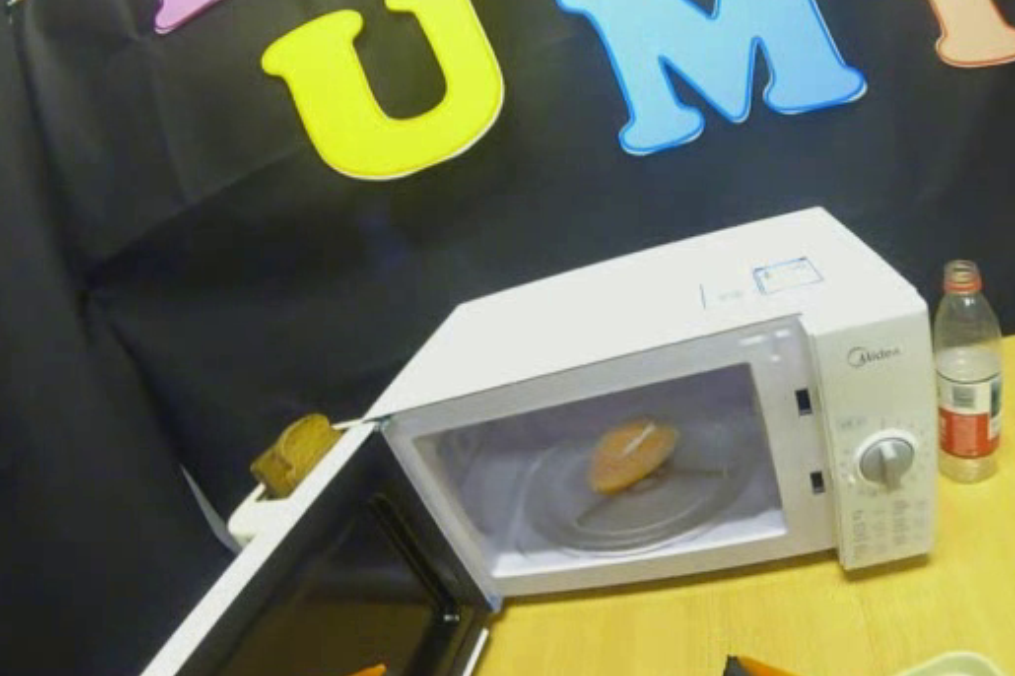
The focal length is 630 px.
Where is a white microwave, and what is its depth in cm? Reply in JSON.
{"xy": [736, 343], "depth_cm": 39.6}
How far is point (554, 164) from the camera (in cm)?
71.8
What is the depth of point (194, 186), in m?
0.76
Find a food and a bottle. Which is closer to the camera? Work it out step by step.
Food: at (631, 452), depth ≈ 62.9 cm
Bottle: at (964, 318), depth ≈ 42.7 cm
Depths: 42.7 < 62.9
Answer: bottle
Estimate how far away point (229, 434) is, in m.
0.94
